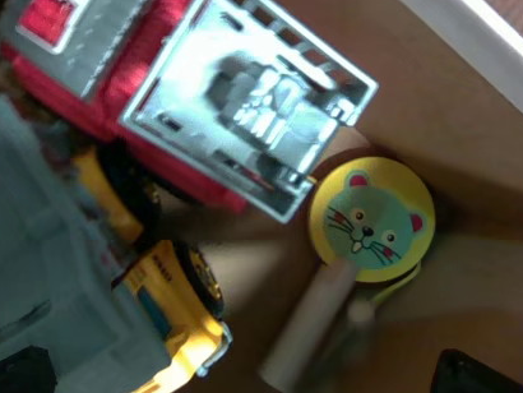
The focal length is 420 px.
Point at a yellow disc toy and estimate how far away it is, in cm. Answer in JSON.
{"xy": [374, 206], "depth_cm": 16.8}
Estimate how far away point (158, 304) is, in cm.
11.5
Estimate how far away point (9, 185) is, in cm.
10.6
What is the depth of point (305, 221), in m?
0.17
